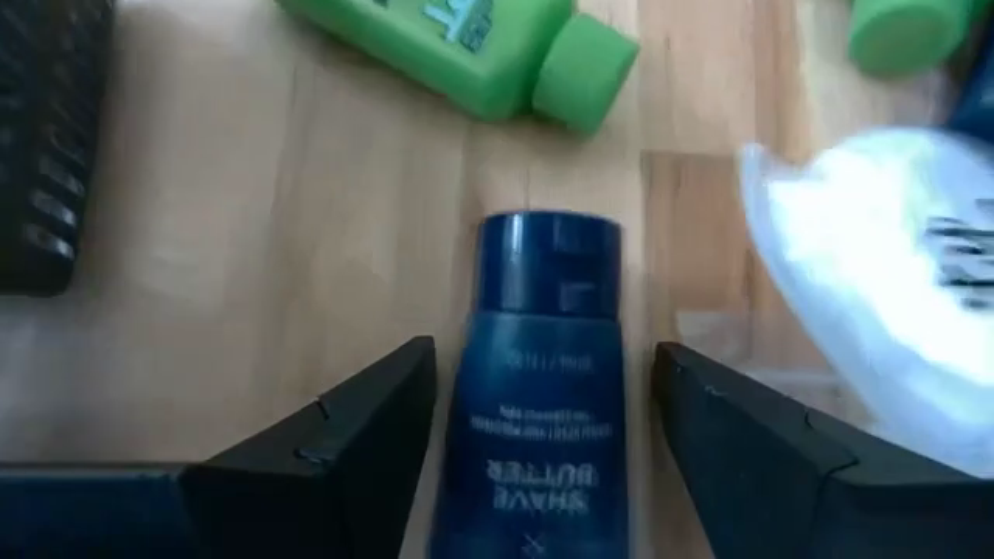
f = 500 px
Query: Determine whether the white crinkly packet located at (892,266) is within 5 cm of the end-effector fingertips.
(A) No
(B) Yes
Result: A
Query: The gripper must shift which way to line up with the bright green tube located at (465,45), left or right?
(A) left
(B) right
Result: A
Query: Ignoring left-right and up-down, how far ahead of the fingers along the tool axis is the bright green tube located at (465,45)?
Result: 2.2 cm.
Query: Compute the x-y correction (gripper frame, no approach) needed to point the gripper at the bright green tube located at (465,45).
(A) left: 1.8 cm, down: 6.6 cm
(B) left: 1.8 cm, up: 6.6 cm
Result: B
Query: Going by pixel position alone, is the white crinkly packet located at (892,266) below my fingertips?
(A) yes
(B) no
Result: B
